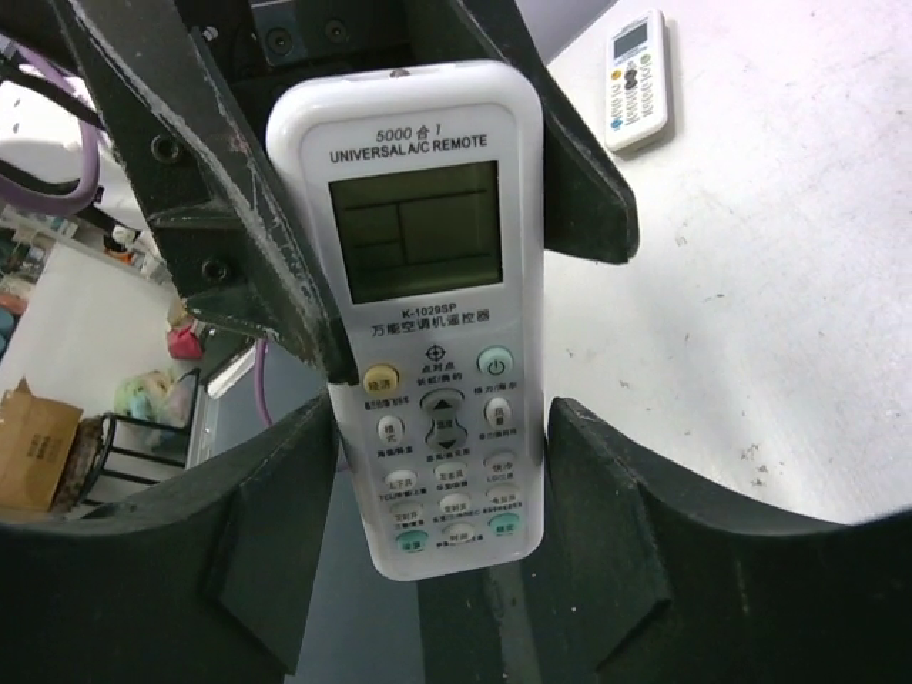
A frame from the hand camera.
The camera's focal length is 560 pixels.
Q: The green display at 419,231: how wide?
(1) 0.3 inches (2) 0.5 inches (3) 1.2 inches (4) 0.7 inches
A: (3) 1.2 inches
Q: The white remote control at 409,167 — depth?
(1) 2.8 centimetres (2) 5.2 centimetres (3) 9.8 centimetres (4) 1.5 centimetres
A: (3) 9.8 centimetres
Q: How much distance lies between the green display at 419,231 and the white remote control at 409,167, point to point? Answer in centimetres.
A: 1.2 centimetres
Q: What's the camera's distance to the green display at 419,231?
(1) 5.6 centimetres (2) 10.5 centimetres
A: (2) 10.5 centimetres
